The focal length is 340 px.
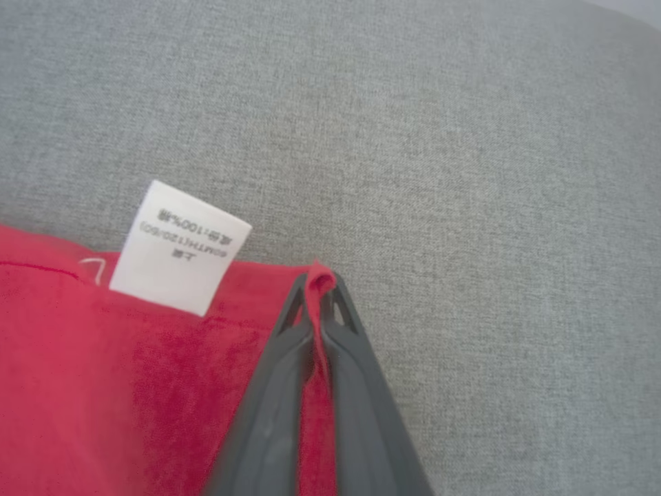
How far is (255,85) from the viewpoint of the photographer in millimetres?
145

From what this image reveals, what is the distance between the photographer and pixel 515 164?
156 millimetres

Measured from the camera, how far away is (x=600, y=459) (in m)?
0.121

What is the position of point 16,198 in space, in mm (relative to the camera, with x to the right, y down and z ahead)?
(-108, -17, 114)

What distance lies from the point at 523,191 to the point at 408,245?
64 mm

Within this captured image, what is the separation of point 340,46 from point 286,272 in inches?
4.40

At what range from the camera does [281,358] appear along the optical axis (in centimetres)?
7.0

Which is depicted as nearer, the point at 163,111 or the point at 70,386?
the point at 70,386

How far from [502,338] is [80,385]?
0.484 feet

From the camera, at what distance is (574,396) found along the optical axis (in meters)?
0.127

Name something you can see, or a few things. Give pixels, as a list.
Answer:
- care label (180, 248)

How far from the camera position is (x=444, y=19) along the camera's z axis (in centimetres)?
18.3

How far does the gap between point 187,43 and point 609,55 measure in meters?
0.238

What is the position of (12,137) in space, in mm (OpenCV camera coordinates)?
(-115, -40, 121)

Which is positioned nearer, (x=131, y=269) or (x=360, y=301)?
(x=131, y=269)

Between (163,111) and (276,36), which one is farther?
(276,36)

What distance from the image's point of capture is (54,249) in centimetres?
10.8

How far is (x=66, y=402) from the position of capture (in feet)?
0.320
